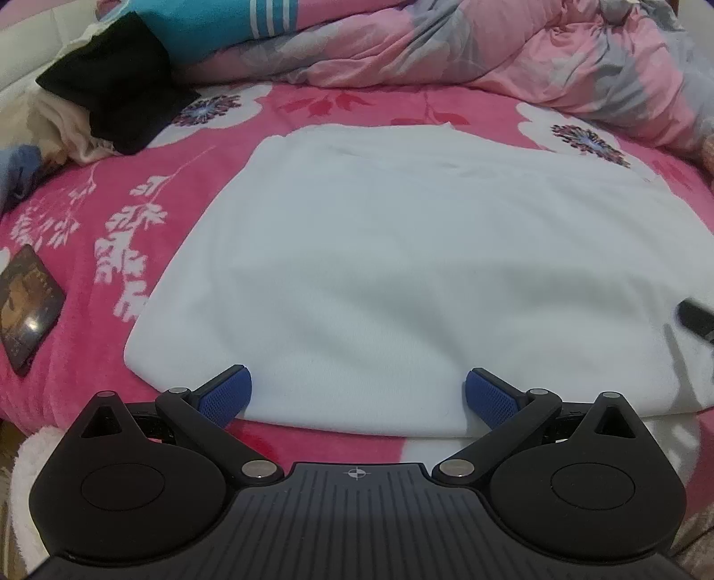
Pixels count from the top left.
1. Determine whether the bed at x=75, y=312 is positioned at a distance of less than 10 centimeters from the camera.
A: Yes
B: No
B
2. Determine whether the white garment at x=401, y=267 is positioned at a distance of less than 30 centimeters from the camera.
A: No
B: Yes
B
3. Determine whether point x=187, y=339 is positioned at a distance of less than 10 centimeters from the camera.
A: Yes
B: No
B
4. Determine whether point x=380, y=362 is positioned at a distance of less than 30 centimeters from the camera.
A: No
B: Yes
B
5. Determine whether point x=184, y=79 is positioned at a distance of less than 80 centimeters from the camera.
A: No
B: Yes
B
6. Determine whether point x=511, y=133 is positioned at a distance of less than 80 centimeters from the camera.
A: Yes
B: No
A
